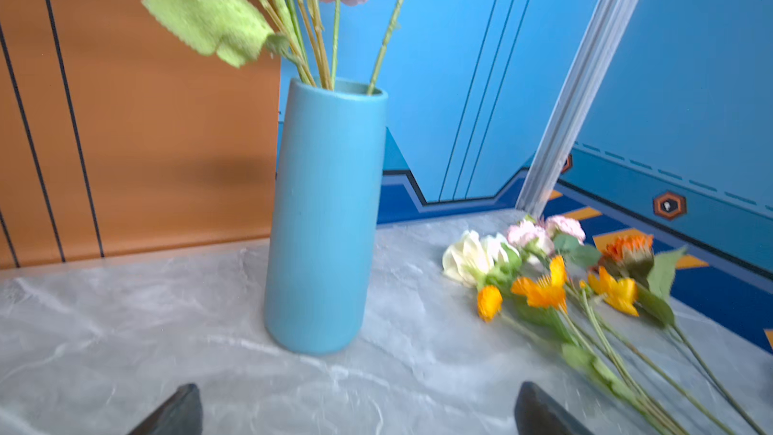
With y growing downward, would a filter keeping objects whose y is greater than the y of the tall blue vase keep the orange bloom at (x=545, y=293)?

Yes.

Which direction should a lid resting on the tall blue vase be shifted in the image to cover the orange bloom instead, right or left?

Right.

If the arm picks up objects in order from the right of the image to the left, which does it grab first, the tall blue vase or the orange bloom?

The orange bloom.

